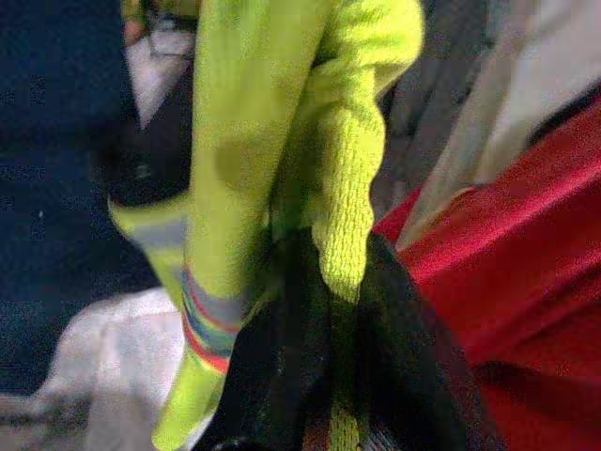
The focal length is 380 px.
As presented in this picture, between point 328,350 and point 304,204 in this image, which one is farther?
point 304,204

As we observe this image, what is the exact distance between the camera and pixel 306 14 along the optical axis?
62 millimetres

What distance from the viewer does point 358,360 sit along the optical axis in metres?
0.067

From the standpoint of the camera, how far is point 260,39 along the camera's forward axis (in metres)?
0.064

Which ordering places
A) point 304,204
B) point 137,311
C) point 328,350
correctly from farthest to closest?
1. point 137,311
2. point 304,204
3. point 328,350

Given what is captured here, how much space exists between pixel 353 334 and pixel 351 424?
0.057 feet

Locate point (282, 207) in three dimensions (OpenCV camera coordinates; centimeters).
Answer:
(-0.4, -0.3, 8.5)

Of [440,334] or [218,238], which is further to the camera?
[218,238]

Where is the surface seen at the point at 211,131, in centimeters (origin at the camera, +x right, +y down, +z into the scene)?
(-1.7, -1.7, 7.3)

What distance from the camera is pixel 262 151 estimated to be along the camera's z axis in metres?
0.072

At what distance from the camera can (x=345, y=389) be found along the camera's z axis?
0.226 ft

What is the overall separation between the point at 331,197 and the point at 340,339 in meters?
0.026

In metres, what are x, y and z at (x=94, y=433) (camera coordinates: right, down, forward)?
(-0.373, 0.384, 0.685)

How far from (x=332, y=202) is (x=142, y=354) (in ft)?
2.625

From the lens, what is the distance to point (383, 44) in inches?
2.88

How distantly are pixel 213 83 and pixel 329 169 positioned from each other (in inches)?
1.04

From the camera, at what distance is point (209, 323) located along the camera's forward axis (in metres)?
0.109

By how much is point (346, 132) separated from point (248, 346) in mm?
41

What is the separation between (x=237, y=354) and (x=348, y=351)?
0.067 ft

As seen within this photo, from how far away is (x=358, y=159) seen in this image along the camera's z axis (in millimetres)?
68

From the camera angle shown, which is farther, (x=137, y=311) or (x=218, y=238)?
(x=137, y=311)

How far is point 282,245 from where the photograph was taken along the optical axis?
0.075m

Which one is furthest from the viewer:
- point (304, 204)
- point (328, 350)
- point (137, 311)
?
point (137, 311)
